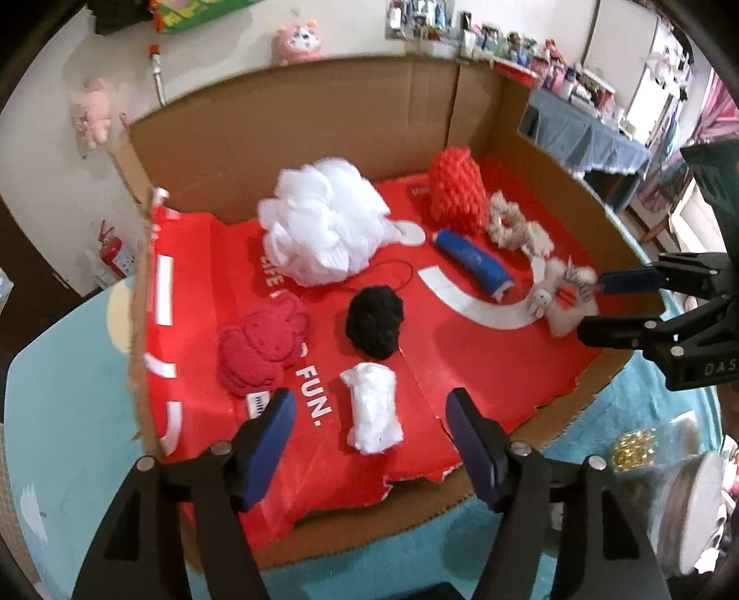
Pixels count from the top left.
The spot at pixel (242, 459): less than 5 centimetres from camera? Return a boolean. false
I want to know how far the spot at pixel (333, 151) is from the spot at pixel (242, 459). about 24.4 centimetres
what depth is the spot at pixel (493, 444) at about 7.6 centimetres
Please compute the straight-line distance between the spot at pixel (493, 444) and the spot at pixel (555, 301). about 17.2 centimetres
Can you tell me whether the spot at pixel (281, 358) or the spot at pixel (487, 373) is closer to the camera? the spot at pixel (281, 358)
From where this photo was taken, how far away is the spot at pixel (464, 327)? about 19.7 centimetres
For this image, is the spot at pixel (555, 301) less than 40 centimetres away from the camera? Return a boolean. true
